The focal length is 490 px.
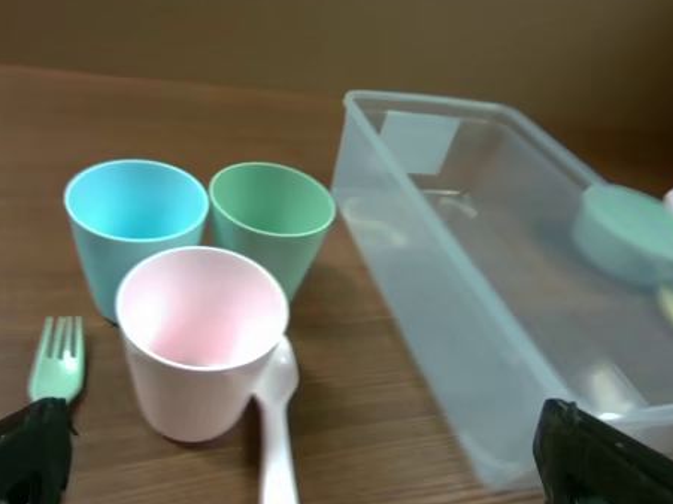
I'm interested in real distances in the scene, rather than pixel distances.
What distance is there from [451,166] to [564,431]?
17.00 inches

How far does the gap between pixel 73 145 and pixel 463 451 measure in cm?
39.9

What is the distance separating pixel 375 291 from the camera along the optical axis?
0.38 m

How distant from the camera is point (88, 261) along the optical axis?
25.1 centimetres

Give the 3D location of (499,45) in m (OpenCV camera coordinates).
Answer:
(0.222, -0.284, 0.676)

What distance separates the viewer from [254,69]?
1.954 ft

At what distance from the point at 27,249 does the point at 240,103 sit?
31.6 cm

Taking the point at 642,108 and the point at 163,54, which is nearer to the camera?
the point at 163,54

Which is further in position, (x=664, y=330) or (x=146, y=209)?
(x=664, y=330)

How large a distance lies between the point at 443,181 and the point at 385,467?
315 millimetres

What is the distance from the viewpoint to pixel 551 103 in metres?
0.77

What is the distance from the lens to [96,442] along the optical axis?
237mm

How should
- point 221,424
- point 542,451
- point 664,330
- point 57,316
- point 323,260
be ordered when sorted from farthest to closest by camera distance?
point 664,330 → point 323,260 → point 57,316 → point 221,424 → point 542,451

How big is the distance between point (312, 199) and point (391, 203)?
6.0 cm

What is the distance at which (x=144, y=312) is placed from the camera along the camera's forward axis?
0.23 metres

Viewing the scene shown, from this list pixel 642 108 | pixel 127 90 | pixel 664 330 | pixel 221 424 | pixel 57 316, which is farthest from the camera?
pixel 642 108

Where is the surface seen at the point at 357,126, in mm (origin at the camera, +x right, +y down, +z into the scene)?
(16, -100, 387)

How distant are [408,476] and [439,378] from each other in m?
0.06

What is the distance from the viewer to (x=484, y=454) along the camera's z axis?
0.27 m

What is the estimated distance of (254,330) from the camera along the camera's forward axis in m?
0.24

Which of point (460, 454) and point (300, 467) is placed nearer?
point (300, 467)

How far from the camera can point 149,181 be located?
289 mm

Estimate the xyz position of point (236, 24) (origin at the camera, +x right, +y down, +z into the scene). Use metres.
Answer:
(-0.117, -0.265, 0.554)
